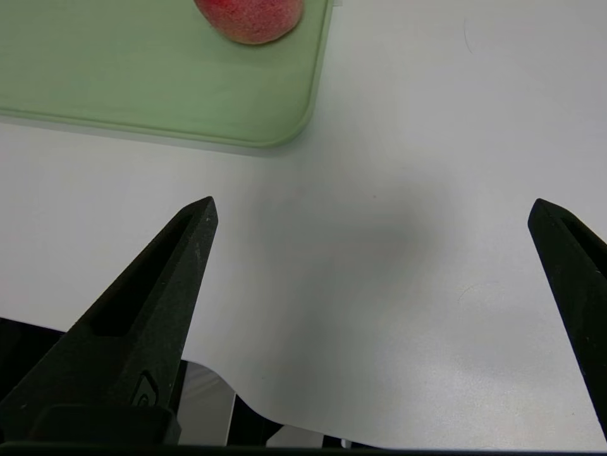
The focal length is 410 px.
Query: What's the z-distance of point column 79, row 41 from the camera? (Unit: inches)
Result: Point column 79, row 41 sits about 12.5 in away.
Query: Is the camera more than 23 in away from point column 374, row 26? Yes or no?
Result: No
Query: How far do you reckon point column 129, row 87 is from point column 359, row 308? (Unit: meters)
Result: approx 0.224 m
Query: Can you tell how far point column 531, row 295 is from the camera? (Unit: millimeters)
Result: It's 230 mm away.
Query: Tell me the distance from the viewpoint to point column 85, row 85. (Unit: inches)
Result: It's about 12.2 in away.
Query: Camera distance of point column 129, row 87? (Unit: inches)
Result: Roughly 11.9 in.
